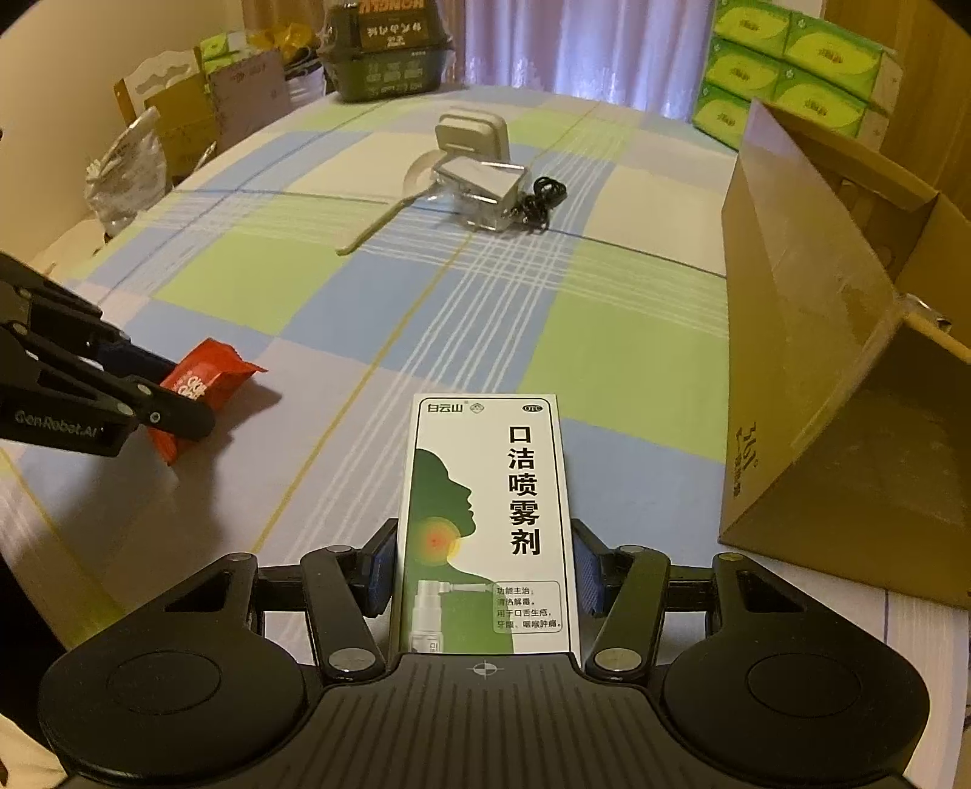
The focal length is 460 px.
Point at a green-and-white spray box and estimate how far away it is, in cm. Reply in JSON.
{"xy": [485, 521], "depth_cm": 11.3}
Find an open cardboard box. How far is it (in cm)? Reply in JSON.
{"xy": [807, 377], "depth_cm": 12.3}
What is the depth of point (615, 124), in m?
0.489
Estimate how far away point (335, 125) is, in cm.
47.9
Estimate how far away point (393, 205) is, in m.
0.328
